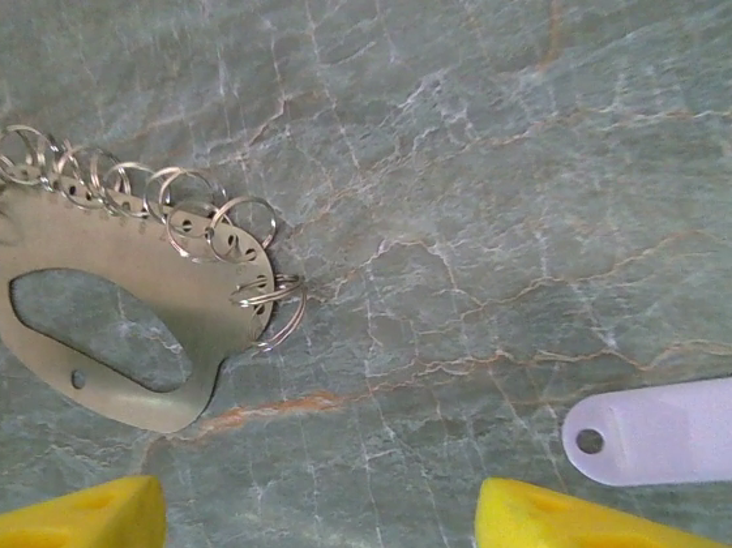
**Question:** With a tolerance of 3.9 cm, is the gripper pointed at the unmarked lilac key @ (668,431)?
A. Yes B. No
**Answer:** B. No

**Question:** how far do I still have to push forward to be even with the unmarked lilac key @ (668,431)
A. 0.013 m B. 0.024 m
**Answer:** B. 0.024 m

